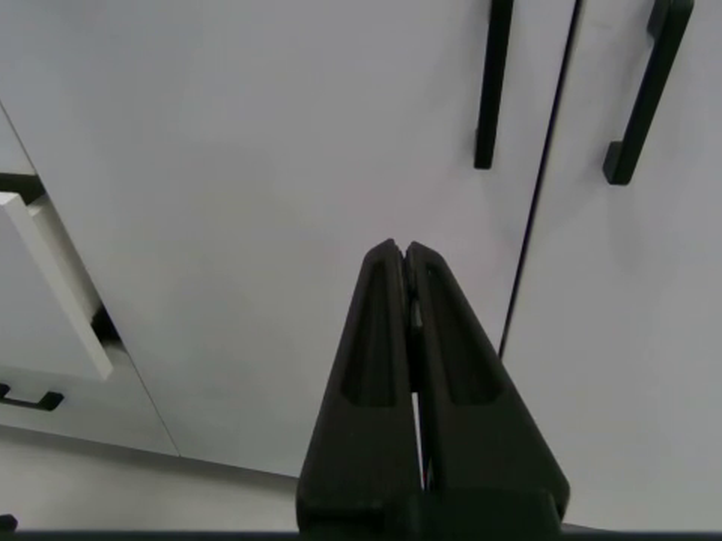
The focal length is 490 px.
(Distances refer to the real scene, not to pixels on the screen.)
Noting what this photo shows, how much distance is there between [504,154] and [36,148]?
34.7cm

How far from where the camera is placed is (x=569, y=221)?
321 mm

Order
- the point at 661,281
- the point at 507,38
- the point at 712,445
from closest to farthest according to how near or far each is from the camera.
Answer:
the point at 507,38 < the point at 661,281 < the point at 712,445

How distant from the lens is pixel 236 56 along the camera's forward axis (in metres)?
0.300

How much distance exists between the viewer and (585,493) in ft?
1.718

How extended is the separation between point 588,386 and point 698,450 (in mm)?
135

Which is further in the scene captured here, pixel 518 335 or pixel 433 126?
pixel 518 335

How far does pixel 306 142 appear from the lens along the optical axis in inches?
12.87

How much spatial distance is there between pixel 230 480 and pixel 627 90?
71.0cm

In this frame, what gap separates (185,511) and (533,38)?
2.399ft

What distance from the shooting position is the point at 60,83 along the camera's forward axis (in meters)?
0.339

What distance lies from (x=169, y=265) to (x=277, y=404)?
198 millimetres

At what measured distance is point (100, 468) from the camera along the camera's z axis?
759 mm

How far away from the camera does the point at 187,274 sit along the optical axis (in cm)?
43.2

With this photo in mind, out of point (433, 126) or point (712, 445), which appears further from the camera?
point (712, 445)

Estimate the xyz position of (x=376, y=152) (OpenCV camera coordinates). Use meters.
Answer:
(0.011, -0.076, 0.320)

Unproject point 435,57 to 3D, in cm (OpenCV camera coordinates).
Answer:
(4.2, -12.0, 27.6)

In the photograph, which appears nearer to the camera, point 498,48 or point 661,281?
point 498,48

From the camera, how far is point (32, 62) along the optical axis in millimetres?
333

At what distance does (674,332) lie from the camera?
1.183ft

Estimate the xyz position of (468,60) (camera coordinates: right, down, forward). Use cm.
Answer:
(6.1, -11.7, 27.3)

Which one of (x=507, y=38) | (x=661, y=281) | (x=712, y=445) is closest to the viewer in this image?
(x=507, y=38)

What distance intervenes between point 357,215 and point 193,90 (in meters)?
0.136
